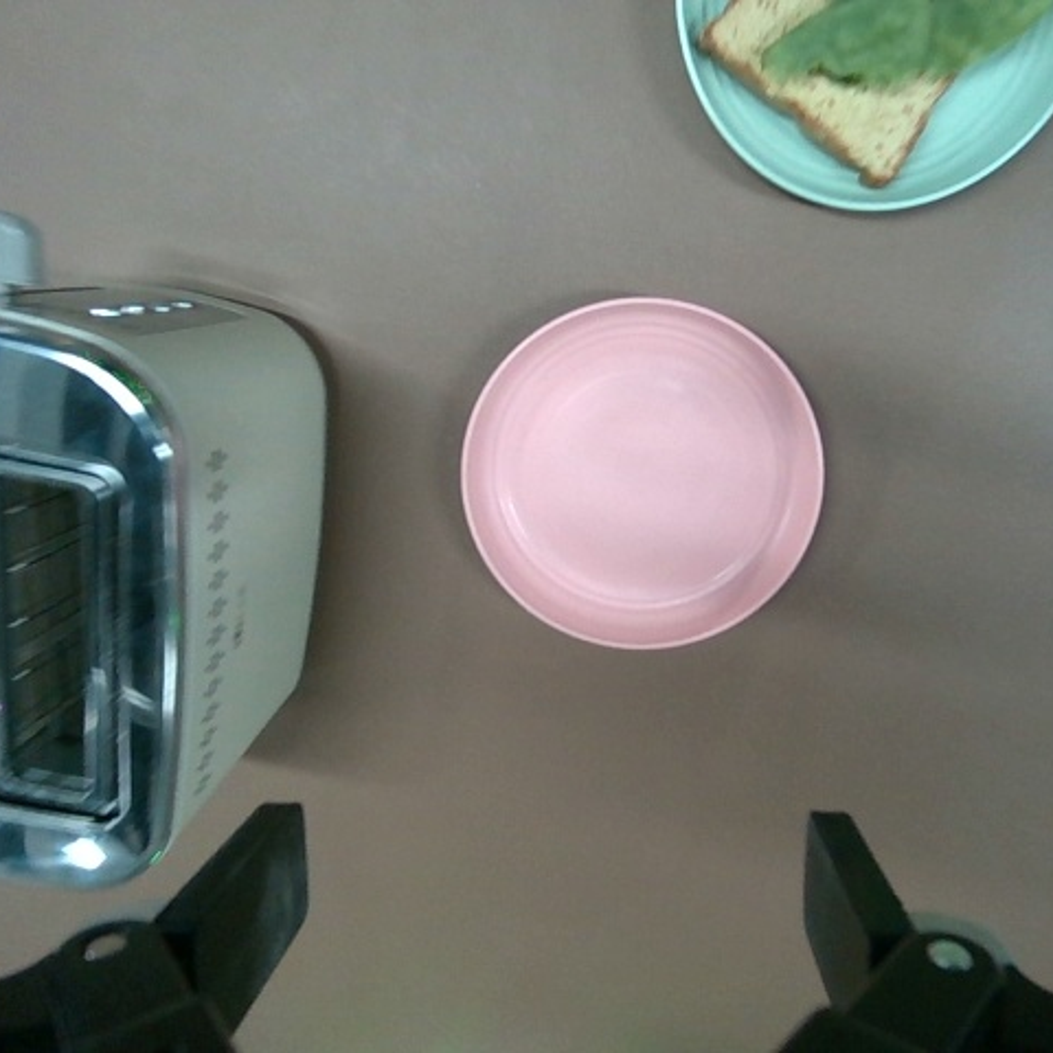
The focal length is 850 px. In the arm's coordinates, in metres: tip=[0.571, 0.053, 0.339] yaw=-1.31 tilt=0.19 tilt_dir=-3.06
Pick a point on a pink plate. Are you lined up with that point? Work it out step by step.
Pink plate: at (643, 450)
Going straight down, the gripper lands at: (611, 485)
Error right in the image ≈ 0.019 m
Error up in the image ≈ 0.021 m
Image right, in the arm's axes = (cos(yaw), sin(yaw)) = (cos(-1.31), sin(-1.31)) = (0.258, -0.966)
Image up, in the arm's axes = (-sin(yaw), cos(yaw)) = (0.966, 0.258)
Move = error right × image right + error up × image up = 0.019 × (0.258, -0.966) + 0.021 × (0.966, 0.258) = (0.025, -0.013) m
New position = tip + move = (0.571, 0.053) + (0.025, -0.013) = (0.596, 0.040) m
Distance to move = √(0.025² + (-0.013)²) = 0.028 m
Lined up (within 0.02 m)? 0.028 ≥ 0.02, so no
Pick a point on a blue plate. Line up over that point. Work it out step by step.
Blue plate: at (1001, 99)
Going straight down, the gripper lands at: (611, 485)
Error right in the image ≈ 0.195 m
Error up in the image ≈ 0.196 m
Image right, in the arm's axes = (cos(yaw), sin(yaw)) = (cos(-1.31), sin(-1.31)) = (0.258, -0.966)
Image up, in the arm's axes = (-sin(yaw), cos(yaw)) = (0.966, 0.258)
Move = error right × image right + error up × image up = 0.195 × (0.258, -0.966) + 0.196 × (0.966, 0.258) = (0.240, -0.138) m
New position = tip + move = (0.571, 0.053) + (0.240, -0.138) = (0.811, -0.085) m
Distance to move = √(0.240² + (-0.138)²) = 0.277 m
Lined up before the move (within 0.02 m)? 0.277 ≥ 0.02, so no
